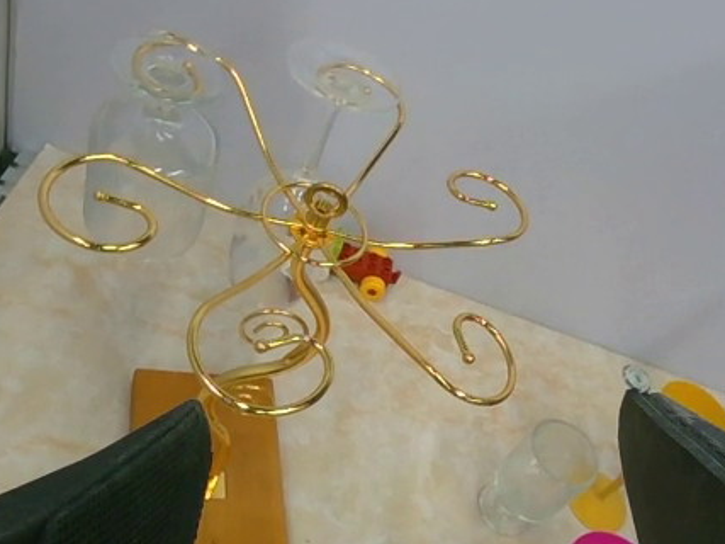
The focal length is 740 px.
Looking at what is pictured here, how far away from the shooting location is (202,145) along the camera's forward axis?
408 millimetres

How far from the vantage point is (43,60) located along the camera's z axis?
738 millimetres

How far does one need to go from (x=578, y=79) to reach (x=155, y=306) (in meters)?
0.45

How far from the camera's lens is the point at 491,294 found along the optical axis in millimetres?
876

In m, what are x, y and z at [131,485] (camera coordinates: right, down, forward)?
(-0.033, 0.031, 0.107)

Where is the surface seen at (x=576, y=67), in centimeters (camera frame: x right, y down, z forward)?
(19.8, -18.8, 67.2)

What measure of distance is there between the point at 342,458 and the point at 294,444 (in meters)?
0.05

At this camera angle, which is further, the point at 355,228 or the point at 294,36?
the point at 355,228

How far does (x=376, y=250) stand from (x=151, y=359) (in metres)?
0.28

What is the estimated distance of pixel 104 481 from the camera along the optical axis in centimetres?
10.0

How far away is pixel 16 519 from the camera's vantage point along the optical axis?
87 millimetres

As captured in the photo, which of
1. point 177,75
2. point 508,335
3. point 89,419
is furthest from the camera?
point 508,335

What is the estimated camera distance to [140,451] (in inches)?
4.42

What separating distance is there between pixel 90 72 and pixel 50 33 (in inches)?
1.85

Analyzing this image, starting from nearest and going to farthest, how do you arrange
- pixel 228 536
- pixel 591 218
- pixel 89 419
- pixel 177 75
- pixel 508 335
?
pixel 177 75, pixel 228 536, pixel 89 419, pixel 591 218, pixel 508 335

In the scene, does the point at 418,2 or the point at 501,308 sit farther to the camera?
the point at 501,308

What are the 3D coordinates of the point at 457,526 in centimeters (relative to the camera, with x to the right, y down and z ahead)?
(8.9, 23.5, 66.2)

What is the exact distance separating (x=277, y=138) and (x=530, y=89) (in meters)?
0.26

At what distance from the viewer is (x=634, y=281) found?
835 millimetres

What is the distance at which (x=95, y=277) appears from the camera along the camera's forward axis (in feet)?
2.33

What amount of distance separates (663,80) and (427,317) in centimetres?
34.7

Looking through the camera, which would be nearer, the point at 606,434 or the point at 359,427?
the point at 359,427

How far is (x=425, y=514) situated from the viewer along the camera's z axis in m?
0.66
